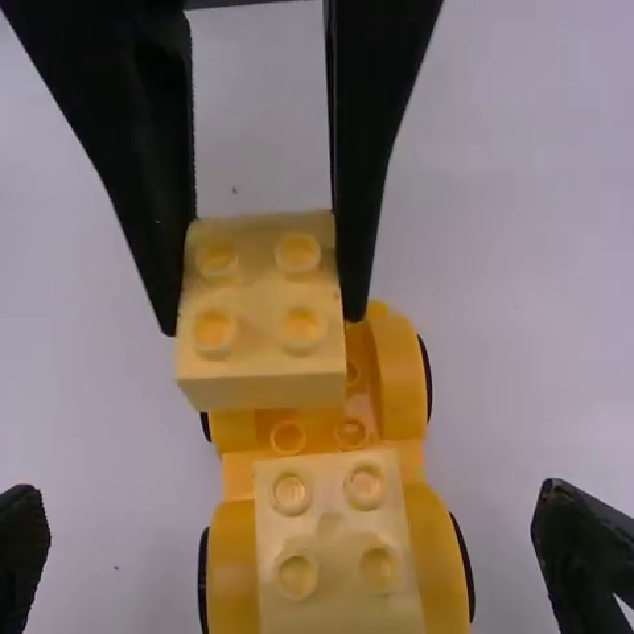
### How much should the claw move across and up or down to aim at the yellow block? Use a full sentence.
Getting the TCP in line with the yellow block takes 0.5 centimeters to the left and 3.1 centimeters up.

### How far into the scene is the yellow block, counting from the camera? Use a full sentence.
Along the camera's viewing axis, the yellow block is 10.0 centimeters out.

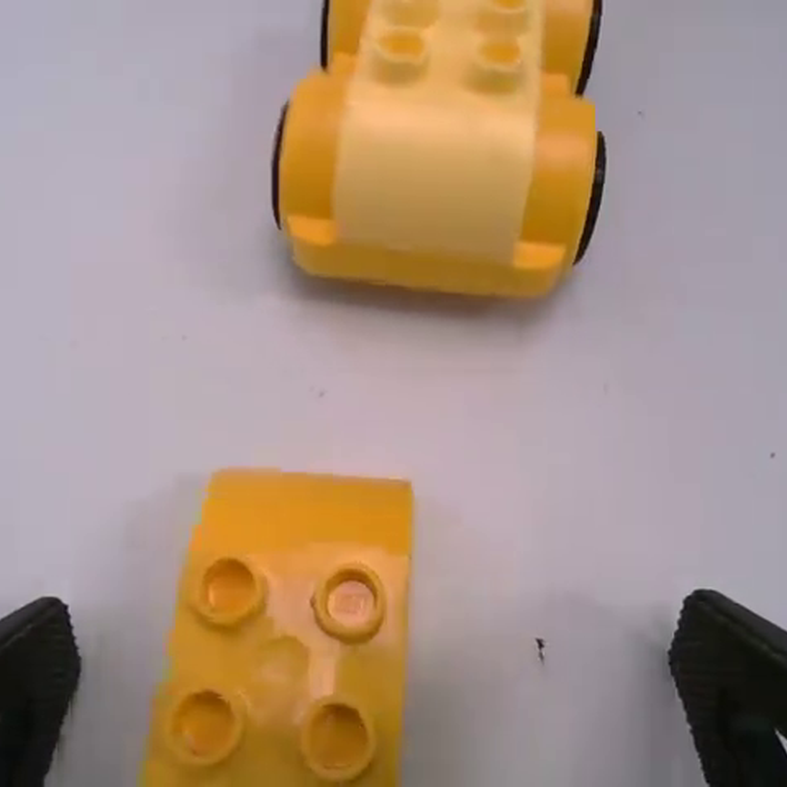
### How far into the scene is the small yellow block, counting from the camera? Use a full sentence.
Along the camera's viewing axis, the small yellow block is 8.1 centimeters out.

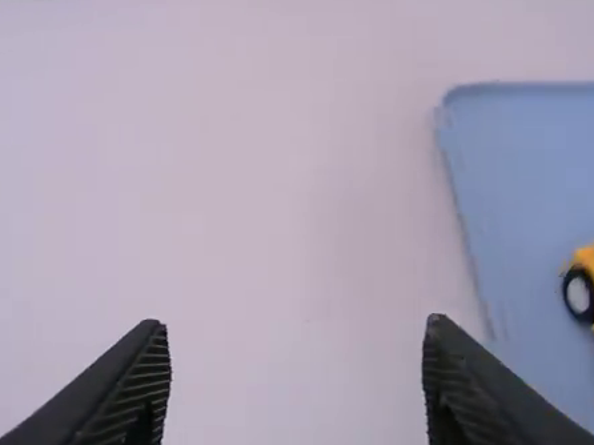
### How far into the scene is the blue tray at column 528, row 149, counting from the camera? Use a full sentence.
Along the camera's viewing axis, the blue tray is 35.1 centimeters out.

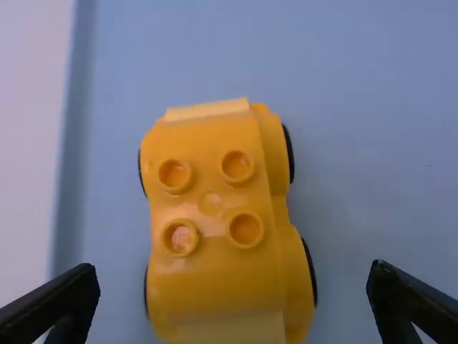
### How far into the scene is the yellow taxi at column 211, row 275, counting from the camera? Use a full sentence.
Along the camera's viewing axis, the yellow taxi is 7.6 centimeters out.

